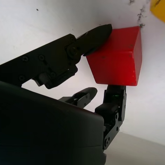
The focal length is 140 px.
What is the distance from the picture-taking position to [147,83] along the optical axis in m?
0.23

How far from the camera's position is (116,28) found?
0.15m

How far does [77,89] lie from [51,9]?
219 millimetres

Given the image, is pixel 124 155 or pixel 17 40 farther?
pixel 124 155

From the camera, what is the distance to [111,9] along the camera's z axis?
0.14m

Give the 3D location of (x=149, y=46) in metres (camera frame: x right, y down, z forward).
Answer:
(0.083, -0.045, 0.161)

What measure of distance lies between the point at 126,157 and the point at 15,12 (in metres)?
0.69

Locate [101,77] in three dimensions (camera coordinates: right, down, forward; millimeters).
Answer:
(20, -6, 146)

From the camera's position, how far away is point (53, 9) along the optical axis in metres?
0.16

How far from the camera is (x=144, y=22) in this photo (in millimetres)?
137

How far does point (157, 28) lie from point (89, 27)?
0.08 meters

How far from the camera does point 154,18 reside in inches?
5.08

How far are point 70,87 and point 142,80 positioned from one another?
19.1cm

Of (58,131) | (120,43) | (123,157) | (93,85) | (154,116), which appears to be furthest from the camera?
(123,157)

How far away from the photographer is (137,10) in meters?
0.13

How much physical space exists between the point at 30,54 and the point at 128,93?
9.71 inches

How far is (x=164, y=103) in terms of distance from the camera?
10.73 inches

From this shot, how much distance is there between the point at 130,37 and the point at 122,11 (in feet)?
0.11

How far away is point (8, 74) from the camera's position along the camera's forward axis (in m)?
0.07

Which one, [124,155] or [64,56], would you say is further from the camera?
[124,155]

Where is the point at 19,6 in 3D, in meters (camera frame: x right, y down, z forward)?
(-0.080, -0.097, 0.178)

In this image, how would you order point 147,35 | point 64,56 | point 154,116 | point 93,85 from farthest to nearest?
1. point 154,116
2. point 93,85
3. point 147,35
4. point 64,56

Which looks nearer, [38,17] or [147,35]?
[147,35]
